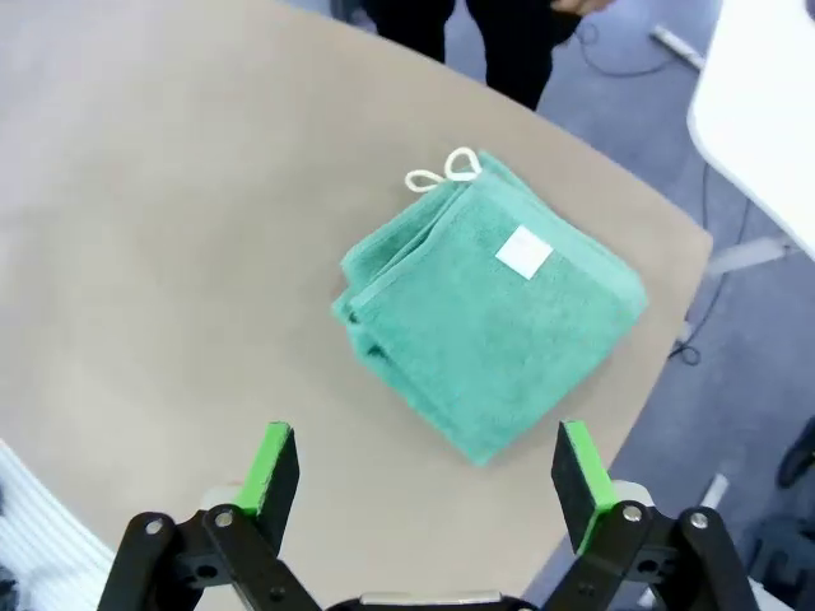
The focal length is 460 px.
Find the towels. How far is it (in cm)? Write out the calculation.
Position in the image: (492, 312)
Endpoints: (395, 219), (574, 387)
Size in the image = sqrt((574 - 395)**2 + (387 - 219)**2) = 245 px
True size ~ 18.8 cm
Distance from the camera = focal length * true size / size in the image = 460 * 18.8 / 245 = 35.3 cm
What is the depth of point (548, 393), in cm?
33.4
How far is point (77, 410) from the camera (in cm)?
38.2
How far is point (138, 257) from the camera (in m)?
0.392
